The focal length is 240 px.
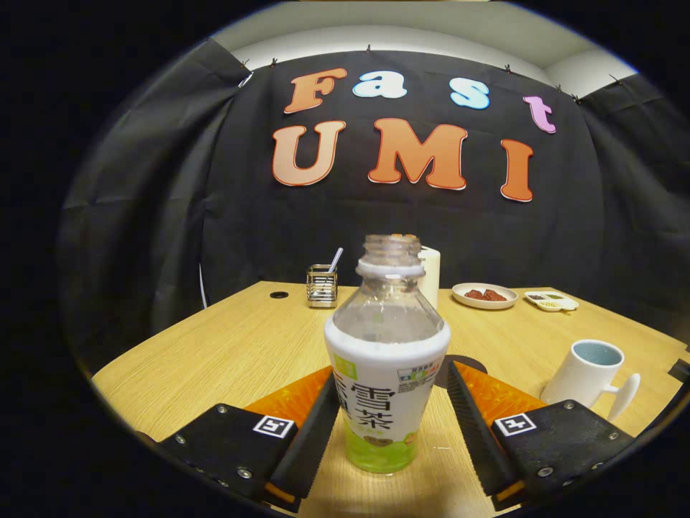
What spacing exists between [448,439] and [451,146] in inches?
35.93

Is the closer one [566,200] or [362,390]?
[362,390]

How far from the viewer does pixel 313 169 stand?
794 millimetres

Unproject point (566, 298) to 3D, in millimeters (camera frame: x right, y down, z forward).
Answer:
(653, 135, 465)

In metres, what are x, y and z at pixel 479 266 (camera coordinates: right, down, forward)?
(0.479, 0.028, 0.750)

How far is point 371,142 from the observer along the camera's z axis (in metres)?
0.740

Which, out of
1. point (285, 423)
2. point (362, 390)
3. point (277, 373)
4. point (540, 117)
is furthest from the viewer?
point (540, 117)

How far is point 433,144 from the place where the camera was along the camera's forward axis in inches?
27.71

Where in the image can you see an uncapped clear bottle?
(386, 374)

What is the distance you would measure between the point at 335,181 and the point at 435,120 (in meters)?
0.472

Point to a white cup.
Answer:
[588, 374]

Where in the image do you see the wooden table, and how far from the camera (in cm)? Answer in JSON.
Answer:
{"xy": [232, 352], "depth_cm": 31.6}

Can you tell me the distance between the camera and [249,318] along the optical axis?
46.1cm

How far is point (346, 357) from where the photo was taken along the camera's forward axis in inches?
3.64

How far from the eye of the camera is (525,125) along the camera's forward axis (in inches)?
25.50

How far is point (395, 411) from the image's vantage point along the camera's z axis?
0.094 meters

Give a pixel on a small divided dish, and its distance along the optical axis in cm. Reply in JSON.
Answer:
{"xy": [552, 301], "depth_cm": 46.3}

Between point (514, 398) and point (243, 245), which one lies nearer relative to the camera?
point (514, 398)

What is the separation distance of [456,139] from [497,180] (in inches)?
9.39

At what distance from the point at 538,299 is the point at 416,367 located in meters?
0.657

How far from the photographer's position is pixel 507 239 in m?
0.724

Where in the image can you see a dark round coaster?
(468, 362)

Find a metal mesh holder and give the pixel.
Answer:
(322, 285)
